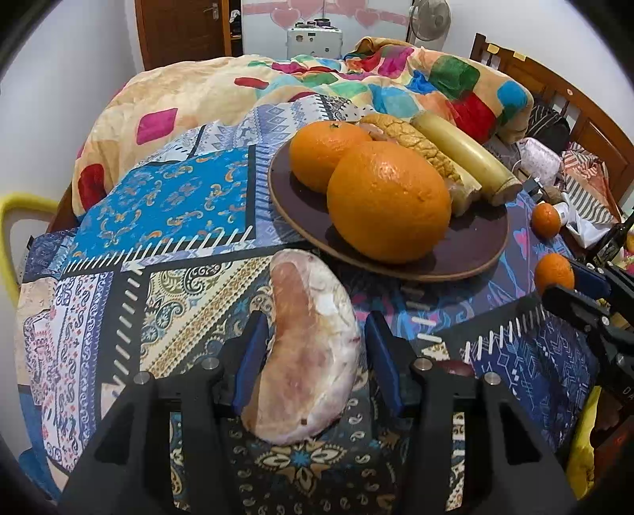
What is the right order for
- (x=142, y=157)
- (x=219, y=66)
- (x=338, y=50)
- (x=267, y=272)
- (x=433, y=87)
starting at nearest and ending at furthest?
(x=267, y=272) → (x=142, y=157) → (x=433, y=87) → (x=219, y=66) → (x=338, y=50)

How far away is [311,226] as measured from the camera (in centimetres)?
14.1

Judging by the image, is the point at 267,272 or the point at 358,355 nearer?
the point at 358,355

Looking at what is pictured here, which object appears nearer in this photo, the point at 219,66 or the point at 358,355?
the point at 358,355

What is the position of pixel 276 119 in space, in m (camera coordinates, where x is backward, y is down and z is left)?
(-0.343, -0.217, 0.066)

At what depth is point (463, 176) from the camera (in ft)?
0.472

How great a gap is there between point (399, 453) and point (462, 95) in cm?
73.3

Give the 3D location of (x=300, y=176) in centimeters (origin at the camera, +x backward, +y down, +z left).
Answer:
(-15.7, -5.3, 1.2)

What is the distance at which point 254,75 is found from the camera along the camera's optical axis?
491 millimetres

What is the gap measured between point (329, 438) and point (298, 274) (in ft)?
0.272

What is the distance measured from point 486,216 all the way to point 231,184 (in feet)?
0.696

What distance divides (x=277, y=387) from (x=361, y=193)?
0.296ft

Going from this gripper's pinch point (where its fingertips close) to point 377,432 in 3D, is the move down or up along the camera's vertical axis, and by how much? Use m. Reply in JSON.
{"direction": "down", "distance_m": 0.048}

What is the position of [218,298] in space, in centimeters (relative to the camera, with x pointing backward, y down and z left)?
(-13.1, 2.4, 5.7)

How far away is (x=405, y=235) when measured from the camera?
0.326ft

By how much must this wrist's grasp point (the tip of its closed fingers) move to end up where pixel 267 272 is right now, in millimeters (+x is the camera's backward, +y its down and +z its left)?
(-10, -25, 29)

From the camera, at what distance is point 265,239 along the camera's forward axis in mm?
156

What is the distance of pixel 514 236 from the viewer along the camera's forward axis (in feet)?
0.548

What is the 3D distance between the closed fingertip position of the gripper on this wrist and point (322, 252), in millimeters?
41

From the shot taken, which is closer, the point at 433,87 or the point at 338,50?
the point at 433,87

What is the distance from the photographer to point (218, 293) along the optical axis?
133mm

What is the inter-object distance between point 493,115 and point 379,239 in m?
0.605

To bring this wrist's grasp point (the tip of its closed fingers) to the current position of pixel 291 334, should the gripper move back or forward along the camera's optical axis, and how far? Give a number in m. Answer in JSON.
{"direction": "back", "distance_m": 0.025}

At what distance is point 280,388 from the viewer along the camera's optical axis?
3.65 inches

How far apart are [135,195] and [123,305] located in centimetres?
11.7

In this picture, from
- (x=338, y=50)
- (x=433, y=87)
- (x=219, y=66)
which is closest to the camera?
(x=433, y=87)

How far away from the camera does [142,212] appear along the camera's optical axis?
0.558 ft
